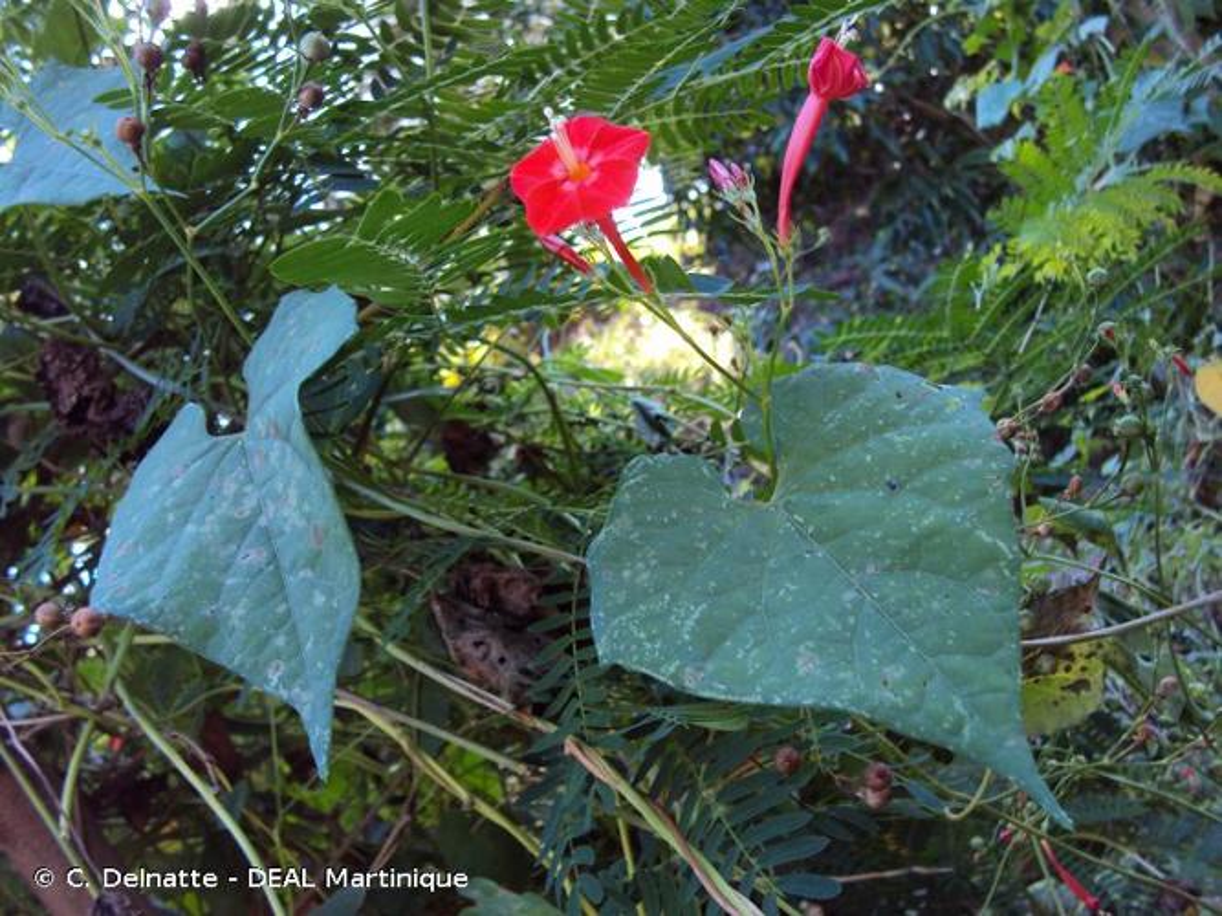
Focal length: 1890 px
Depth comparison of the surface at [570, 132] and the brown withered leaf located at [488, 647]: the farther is the brown withered leaf located at [488, 647].
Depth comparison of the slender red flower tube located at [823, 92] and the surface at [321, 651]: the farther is the slender red flower tube located at [823, 92].
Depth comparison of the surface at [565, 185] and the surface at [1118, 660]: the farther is the surface at [1118, 660].
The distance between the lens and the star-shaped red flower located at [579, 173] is 12.5 inches.
